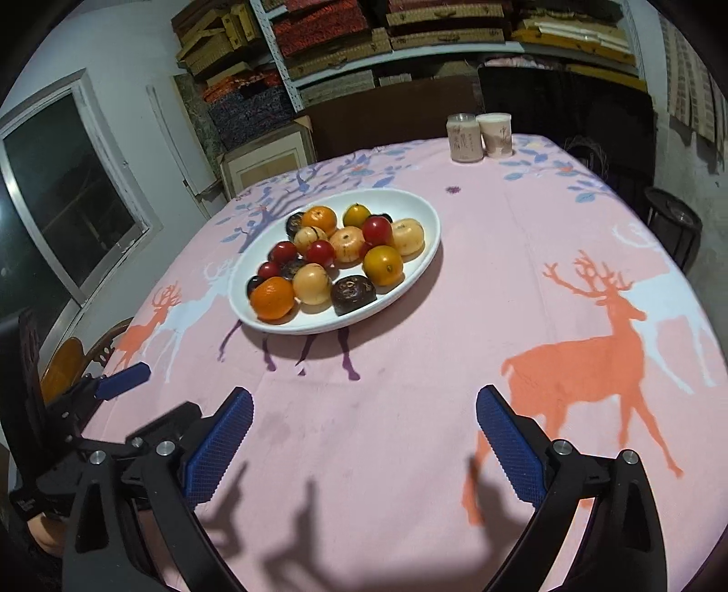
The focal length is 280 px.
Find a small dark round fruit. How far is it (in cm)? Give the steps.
Location: (352, 293)
Endpoints: (331, 301), (372, 283)
Apparent span = sqrt((372 - 331)^2 + (301 - 283)^2) = 45 px
Real span ≈ 4.0 cm
Depth = focal length * real span / apparent span = 280 * 4.0 / 45 = 24.9 cm
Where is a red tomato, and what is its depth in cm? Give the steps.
Location: (377, 229)
Endpoints: (362, 232), (391, 228)
Apparent span = sqrt((391 - 362)^2 + (232 - 228)^2) = 29 px
Real span ≈ 3.1 cm
Depth = focal length * real span / apparent span = 280 * 3.1 / 29 = 29.9 cm
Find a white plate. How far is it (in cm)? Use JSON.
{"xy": [400, 204], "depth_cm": 34.8}
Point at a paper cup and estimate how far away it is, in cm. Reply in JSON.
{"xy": [494, 124], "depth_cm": 39.6}
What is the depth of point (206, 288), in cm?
39.3
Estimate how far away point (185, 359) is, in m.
0.295
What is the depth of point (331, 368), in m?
0.235
